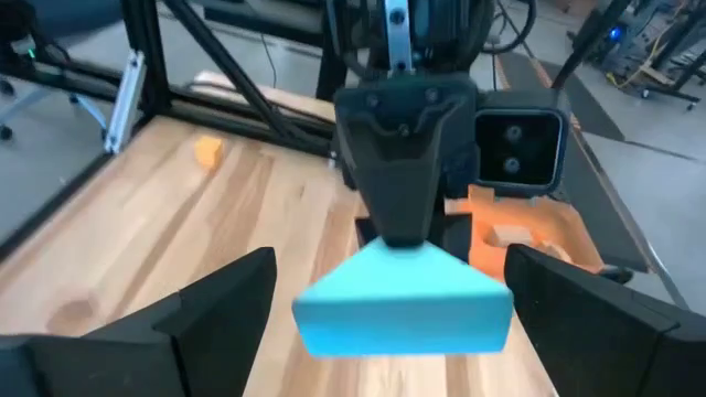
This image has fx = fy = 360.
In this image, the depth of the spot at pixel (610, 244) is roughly 215.9 centimetres.
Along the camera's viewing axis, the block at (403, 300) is 8.9 centimetres out.
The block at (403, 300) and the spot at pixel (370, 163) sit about 5.6 centimetres from each other.
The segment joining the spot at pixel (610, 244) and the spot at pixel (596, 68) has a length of 360.0 centimetres.
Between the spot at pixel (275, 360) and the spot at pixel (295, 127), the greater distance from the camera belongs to the spot at pixel (295, 127).
